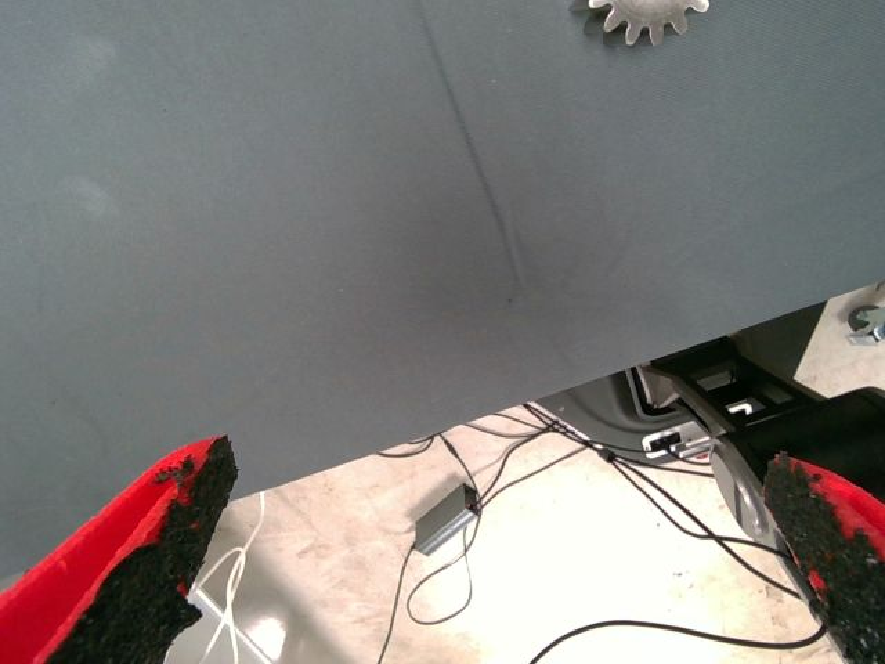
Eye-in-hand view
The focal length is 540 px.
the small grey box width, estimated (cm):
10
